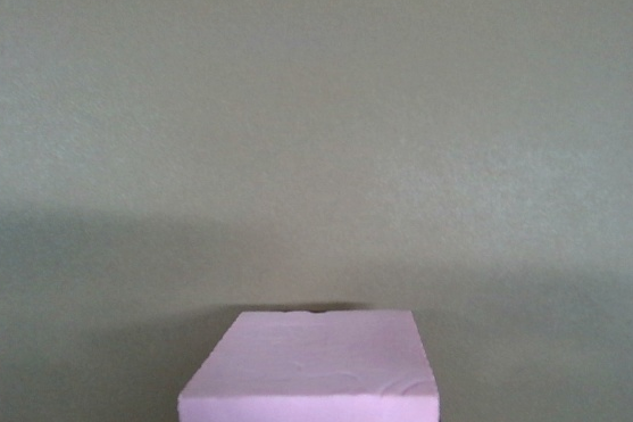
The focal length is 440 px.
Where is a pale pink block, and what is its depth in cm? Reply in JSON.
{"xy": [294, 382], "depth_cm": 11.0}
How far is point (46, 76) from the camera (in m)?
0.165
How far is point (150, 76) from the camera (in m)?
0.169
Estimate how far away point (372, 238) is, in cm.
18.4
